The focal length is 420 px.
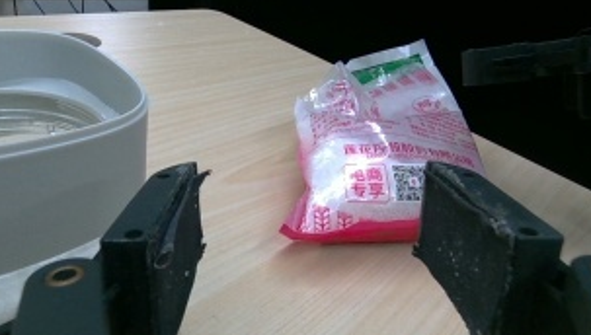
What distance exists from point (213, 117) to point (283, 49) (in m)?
0.226

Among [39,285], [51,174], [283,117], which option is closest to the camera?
[39,285]

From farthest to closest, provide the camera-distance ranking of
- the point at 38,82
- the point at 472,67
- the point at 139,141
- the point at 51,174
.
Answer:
the point at 472,67 → the point at 38,82 → the point at 139,141 → the point at 51,174

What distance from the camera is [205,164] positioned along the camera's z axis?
0.937 ft

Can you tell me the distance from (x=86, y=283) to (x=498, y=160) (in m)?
0.401

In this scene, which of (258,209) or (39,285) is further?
(258,209)

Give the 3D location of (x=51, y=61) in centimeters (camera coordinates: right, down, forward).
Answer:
(-8.6, -3.7, 14.4)

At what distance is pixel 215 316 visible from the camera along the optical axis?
0.621 feet

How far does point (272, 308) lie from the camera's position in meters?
0.200

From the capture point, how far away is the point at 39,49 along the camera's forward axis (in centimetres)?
14.2

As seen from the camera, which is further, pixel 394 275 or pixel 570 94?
pixel 570 94

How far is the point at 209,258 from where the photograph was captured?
8.56 inches

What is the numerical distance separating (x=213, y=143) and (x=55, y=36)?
172 millimetres

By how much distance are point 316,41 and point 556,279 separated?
1.073 meters

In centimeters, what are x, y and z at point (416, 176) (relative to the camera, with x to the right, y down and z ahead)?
(6.8, 0.5, 24.1)

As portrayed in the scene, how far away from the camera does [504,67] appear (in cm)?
28.1

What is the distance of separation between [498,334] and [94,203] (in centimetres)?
10.0

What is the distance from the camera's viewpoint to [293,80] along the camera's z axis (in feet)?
1.477

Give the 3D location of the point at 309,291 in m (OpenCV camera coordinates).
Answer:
(0.007, 0.062, 0.214)

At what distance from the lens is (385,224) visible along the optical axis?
0.233 metres

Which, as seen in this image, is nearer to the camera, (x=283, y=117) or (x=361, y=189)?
(x=361, y=189)

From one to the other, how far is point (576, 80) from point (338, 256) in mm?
198

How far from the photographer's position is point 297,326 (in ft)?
0.641
